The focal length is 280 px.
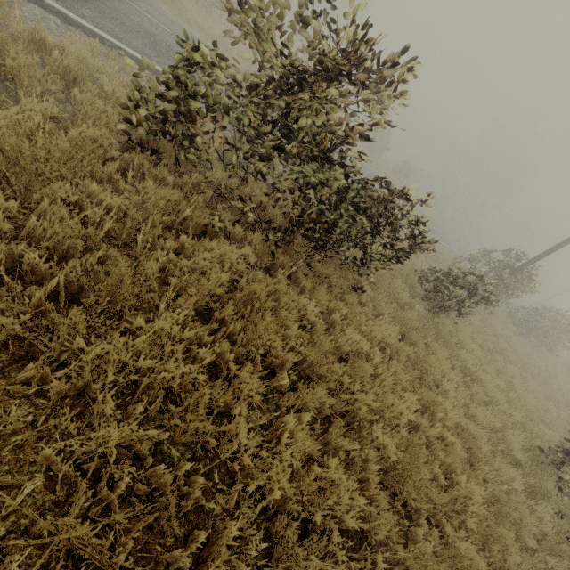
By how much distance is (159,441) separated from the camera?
8.22 feet

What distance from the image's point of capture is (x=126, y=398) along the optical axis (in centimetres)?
255

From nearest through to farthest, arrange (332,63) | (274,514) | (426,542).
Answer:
1. (274,514)
2. (332,63)
3. (426,542)

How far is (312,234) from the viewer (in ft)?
21.7

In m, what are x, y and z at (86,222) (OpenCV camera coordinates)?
(-2.34, -0.74, 3.37)

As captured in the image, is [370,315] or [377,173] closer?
[370,315]

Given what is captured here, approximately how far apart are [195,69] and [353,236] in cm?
336

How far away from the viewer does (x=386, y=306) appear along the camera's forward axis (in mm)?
6660

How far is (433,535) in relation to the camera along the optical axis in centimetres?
357

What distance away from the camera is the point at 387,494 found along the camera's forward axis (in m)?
3.55

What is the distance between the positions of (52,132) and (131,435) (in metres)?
3.70

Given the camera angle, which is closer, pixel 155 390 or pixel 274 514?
pixel 155 390

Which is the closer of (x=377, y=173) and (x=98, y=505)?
(x=98, y=505)

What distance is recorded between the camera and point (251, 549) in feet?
7.79

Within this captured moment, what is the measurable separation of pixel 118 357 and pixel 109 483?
3.05 feet

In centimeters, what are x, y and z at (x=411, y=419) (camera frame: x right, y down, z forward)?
(208, 219, 466)

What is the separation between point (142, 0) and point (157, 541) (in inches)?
561

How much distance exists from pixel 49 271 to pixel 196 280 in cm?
140

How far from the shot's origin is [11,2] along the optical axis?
16.1 ft

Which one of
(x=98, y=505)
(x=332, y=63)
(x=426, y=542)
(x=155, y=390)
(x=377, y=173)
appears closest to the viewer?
(x=98, y=505)

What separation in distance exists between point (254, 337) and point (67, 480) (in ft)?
6.62

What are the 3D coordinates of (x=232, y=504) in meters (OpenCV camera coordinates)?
(-0.45, 1.89, 2.45)

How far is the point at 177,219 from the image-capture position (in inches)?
166
